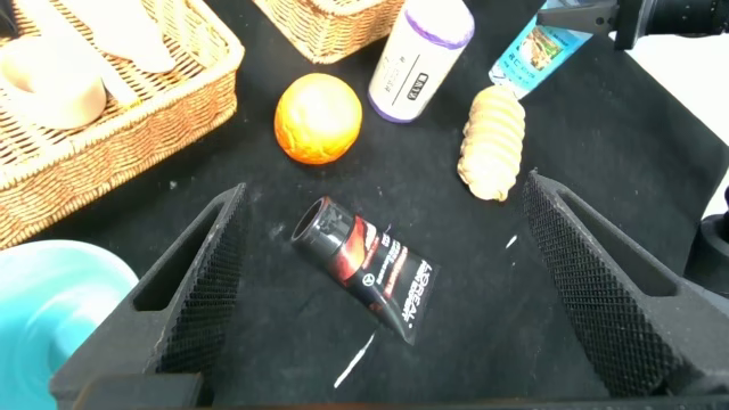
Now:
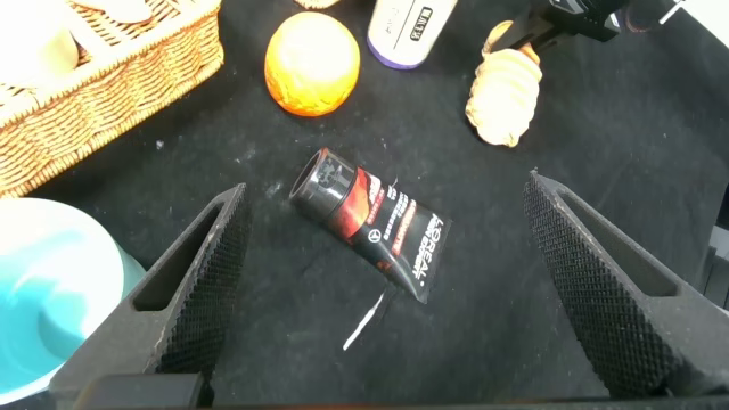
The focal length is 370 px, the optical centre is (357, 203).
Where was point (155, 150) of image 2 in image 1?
[168, 190]
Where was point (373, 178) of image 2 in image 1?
[369, 226]
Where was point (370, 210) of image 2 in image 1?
[366, 255]
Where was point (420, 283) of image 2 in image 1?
[409, 325]
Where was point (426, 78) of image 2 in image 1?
[420, 131]
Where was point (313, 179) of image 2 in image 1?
[315, 226]
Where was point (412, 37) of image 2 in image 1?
[409, 96]
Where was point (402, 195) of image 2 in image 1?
[395, 242]
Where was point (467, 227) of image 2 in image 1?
[454, 273]
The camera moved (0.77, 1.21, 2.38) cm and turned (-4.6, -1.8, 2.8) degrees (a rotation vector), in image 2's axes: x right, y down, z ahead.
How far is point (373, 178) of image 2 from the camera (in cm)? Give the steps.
In image 1: (369, 226)
Lens distortion: small
Without the rotation = (369, 226) rotated by (4.6, 1.8, -2.8) degrees = (381, 195)
Parallax in y = 195 - 178 = 17 px
Pixels from centre = 195 - 203 = -8 px
Depth = (focal length · move down - pixels from centre · move ahead) / parallax = (370 · 1.21 - (-8) · 2.38) / 17 = (447.7 - (-19.04)) / 17 = 466.74 / 17 = 27.5 cm
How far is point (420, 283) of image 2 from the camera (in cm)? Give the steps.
In image 1: (409, 325)
Lens distortion: small
Without the rotation = (409, 325) rotated by (4.6, 1.8, -2.8) degrees = (425, 290)
Parallax in y = 290 - 283 = 7 px, too small to triangulate
Estimated depth ≈ 28.2 cm
